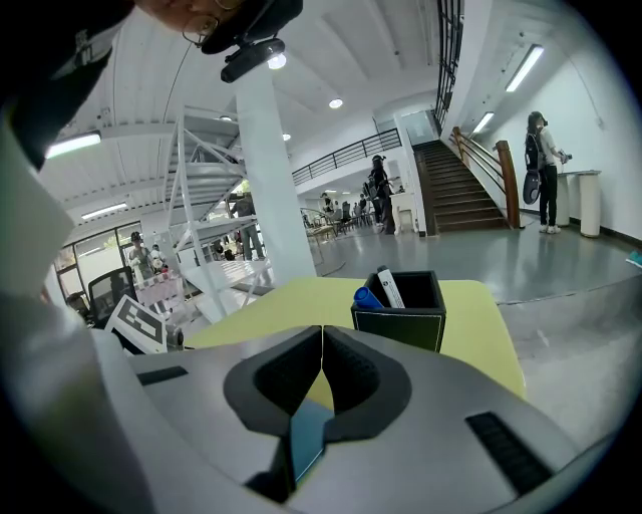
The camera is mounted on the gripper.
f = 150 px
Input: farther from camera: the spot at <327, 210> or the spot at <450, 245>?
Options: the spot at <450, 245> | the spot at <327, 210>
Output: the spot at <327, 210>
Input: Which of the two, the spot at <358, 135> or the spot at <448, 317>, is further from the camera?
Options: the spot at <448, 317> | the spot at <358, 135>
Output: the spot at <358, 135>
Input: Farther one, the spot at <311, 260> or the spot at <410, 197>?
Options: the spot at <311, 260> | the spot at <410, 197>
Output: the spot at <410, 197>
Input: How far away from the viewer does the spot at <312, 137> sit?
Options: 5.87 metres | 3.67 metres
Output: 5.87 metres
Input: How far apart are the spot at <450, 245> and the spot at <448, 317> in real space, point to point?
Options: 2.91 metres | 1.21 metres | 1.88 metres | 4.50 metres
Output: 1.88 metres
